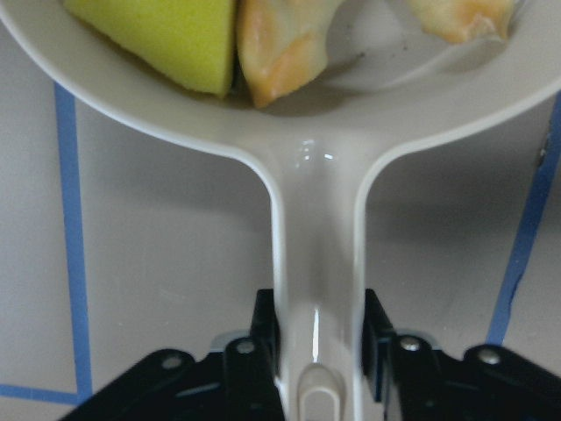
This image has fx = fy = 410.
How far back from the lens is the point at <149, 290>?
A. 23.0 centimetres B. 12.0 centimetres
A
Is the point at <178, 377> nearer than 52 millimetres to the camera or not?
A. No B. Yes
A
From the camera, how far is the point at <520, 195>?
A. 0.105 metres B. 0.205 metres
B
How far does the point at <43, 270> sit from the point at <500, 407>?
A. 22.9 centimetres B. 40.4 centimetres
A
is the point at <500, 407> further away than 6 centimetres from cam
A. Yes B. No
A
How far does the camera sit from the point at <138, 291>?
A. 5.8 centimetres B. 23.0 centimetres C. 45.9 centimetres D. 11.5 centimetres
B
